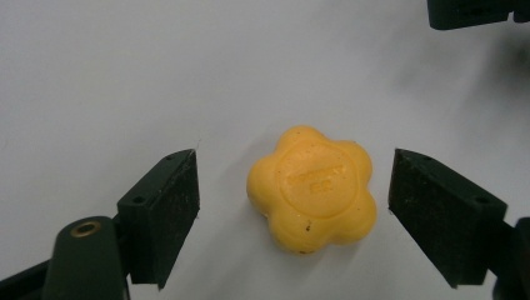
Before I pick it up, is the yellow flower-shaped soap bar wider than 8.4 centimetres? Return a boolean. False
Tell me how far into the scene the yellow flower-shaped soap bar sits, measured from the camera. 12.1 centimetres.
